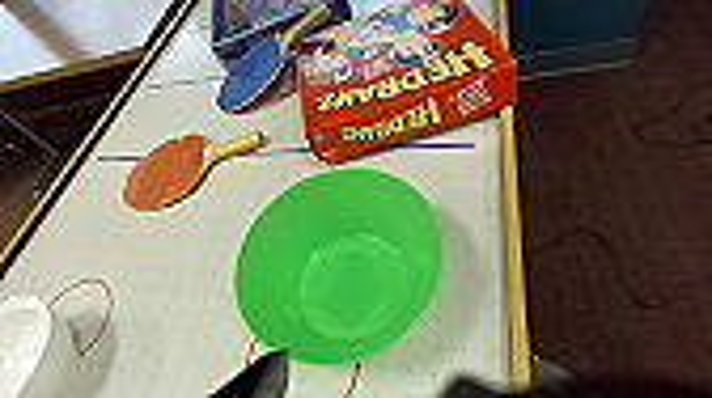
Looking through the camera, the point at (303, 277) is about 42.5cm away.
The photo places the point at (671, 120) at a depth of 121.2cm.
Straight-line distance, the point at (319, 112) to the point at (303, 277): 20.8cm.
